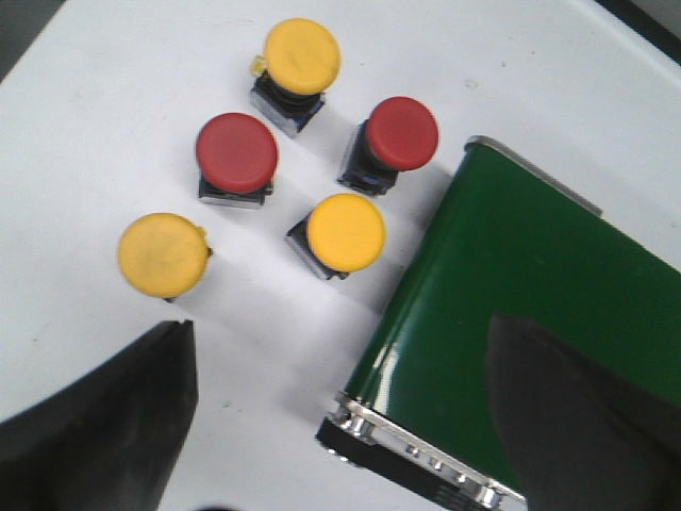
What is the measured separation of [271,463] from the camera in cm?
30.1

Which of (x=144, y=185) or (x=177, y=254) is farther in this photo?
(x=144, y=185)

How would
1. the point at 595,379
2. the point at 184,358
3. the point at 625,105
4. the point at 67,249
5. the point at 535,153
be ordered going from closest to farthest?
the point at 595,379
the point at 184,358
the point at 67,249
the point at 535,153
the point at 625,105

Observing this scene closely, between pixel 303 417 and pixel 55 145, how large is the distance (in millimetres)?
209

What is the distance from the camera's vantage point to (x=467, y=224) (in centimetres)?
27.0

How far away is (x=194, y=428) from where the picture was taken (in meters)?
0.293

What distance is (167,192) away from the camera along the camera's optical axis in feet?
0.999

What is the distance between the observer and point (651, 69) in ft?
1.297

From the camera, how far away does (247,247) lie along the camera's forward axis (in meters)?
0.311

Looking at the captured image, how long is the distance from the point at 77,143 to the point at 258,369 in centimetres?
16.5

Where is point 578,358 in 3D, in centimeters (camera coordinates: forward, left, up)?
(9.3, -4.2, -2.2)

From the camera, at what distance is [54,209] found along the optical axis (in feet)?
0.951

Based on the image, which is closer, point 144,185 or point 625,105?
point 144,185

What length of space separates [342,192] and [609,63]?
0.227 meters

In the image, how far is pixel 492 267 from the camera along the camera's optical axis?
0.888 ft

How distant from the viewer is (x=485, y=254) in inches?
10.65

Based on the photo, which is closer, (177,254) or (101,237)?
(177,254)

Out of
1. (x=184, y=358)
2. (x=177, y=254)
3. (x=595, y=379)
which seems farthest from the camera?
(x=177, y=254)

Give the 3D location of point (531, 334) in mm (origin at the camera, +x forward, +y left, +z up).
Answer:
(103, -37, -20)

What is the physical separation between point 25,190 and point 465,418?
0.861ft

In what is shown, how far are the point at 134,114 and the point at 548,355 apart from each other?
0.278m

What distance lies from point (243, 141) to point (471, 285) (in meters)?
0.134

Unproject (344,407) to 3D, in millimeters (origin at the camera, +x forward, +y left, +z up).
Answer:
(248, -1, -83)
